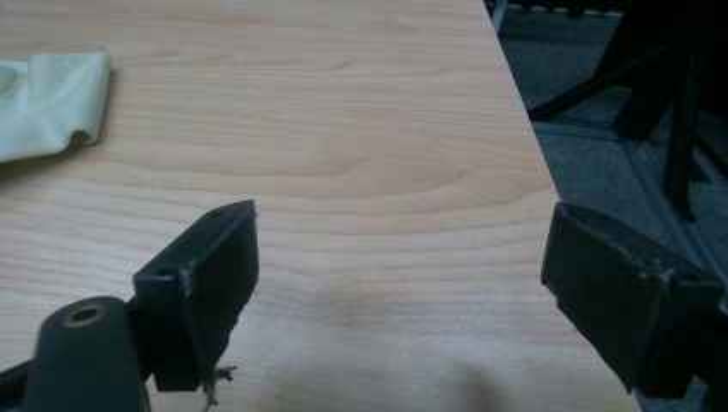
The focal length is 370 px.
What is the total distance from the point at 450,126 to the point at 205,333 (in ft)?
0.56

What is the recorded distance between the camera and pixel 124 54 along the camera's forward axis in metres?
0.25

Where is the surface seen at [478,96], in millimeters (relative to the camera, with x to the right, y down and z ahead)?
(70, -66, 227)

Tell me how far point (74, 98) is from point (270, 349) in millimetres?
176

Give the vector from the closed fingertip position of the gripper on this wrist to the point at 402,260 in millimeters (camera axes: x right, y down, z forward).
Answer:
(6, 14, 31)

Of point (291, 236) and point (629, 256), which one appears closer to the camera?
point (629, 256)

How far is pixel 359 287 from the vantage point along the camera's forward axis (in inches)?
5.28

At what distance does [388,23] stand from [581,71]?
145.9cm

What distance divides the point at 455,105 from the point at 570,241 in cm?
15.3

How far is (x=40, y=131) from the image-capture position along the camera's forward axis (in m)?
0.18

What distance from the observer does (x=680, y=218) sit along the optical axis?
1.02m

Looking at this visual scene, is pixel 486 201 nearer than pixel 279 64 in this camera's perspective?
Yes

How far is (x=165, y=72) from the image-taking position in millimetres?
233

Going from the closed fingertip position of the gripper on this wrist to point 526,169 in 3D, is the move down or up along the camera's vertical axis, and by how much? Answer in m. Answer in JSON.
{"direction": "up", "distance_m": 0.024}

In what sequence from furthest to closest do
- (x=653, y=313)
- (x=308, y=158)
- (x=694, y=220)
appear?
(x=694, y=220) → (x=308, y=158) → (x=653, y=313)

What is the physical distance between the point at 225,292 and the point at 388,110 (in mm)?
159

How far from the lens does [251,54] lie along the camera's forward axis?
10.01 inches

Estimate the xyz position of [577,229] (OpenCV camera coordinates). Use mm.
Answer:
(46, 5, 79)

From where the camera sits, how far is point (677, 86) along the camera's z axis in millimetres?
988

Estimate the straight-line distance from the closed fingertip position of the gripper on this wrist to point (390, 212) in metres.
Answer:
0.05

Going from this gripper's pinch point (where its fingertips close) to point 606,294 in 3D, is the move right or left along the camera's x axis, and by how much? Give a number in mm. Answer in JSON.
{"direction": "right", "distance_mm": 38}

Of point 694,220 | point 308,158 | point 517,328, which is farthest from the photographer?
point 694,220

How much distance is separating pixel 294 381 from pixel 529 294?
0.284 feet

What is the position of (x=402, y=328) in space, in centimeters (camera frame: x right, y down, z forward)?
(1.3, 4.1, 12.4)

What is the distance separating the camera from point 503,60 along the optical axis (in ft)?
0.85

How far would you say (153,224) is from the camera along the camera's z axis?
15.0 centimetres

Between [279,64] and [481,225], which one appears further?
[279,64]
